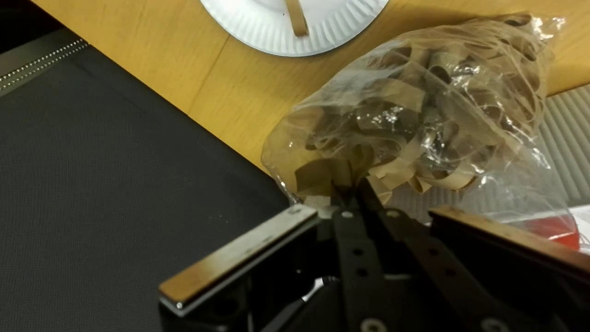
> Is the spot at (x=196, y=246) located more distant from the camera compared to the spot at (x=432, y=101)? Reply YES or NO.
YES
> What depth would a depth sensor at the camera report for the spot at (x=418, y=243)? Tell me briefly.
About 0.101 meters.
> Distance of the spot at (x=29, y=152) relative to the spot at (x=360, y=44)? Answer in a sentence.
I'd say 0.419 meters.
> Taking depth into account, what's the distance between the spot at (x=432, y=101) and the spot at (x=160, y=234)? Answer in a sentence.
The distance is about 0.401 meters.
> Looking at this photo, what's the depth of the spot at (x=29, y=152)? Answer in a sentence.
The camera is 0.419 meters from the spot at (x=29, y=152).
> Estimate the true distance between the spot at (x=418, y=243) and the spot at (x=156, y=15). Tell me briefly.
Roughly 0.438 meters in a straight line.
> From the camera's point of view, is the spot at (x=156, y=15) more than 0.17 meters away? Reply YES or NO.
YES
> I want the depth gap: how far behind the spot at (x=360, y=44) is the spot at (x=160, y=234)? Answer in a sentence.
Depth difference is 0.101 meters.
